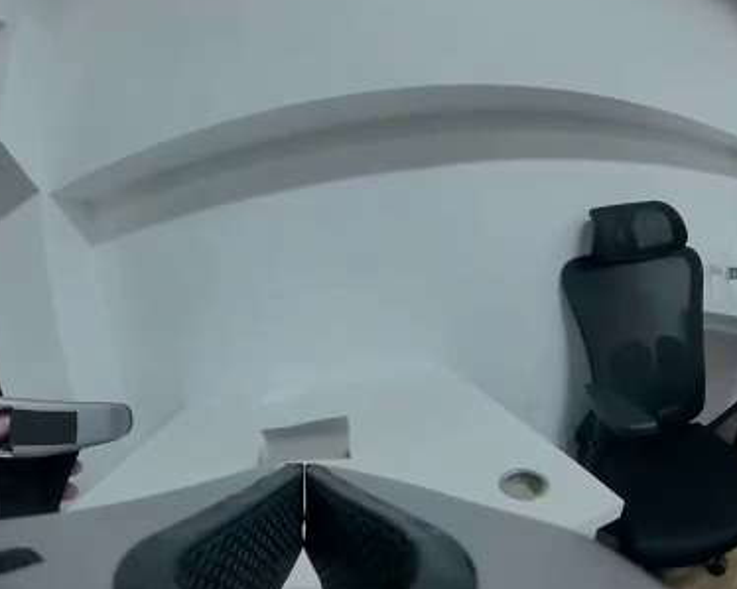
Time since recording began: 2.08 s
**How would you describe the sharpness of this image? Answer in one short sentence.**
The image is somewhat soft and lacks fine detail.

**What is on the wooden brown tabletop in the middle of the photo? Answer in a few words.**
The tabletop is white, not brown.

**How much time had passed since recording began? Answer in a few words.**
2.08 s

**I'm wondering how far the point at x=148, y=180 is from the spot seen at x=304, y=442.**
649mm

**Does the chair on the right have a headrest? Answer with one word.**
Yes

